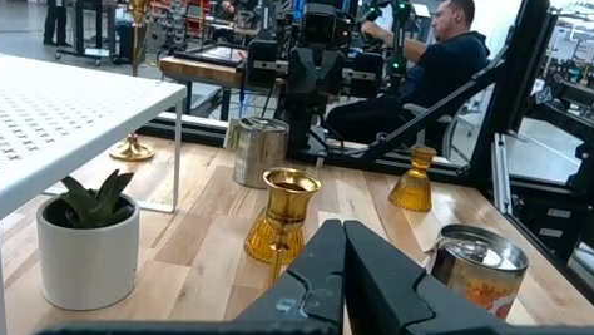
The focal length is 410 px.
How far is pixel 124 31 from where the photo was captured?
3.32 meters

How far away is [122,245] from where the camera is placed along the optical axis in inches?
13.15

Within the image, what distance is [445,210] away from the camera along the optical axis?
0.66 meters

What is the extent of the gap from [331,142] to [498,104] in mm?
321

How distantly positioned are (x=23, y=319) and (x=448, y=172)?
710 mm

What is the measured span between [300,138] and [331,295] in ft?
2.27

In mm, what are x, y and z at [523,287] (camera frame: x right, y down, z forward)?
(270, 144, 469)

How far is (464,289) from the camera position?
12.56 inches

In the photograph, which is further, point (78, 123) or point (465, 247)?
point (465, 247)

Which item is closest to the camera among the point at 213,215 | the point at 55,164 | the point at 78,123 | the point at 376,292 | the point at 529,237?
the point at 376,292

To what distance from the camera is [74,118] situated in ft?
0.97

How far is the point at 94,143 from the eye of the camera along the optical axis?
0.26 m

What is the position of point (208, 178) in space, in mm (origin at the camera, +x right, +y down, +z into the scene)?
(-133, 17, 618)

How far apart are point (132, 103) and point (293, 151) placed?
0.43 meters

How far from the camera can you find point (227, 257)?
43.3 centimetres

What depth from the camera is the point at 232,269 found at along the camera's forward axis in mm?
418

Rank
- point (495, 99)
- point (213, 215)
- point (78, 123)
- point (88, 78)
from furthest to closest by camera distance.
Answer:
point (495, 99)
point (213, 215)
point (88, 78)
point (78, 123)

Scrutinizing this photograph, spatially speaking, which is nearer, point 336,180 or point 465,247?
point 465,247

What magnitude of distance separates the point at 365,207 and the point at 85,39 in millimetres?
3861

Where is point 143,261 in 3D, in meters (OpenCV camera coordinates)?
(-0.151, 0.093, 0.402)

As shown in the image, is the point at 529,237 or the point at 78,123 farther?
the point at 529,237

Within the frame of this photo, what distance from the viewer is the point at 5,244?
0.40 meters

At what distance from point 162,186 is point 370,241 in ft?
1.71
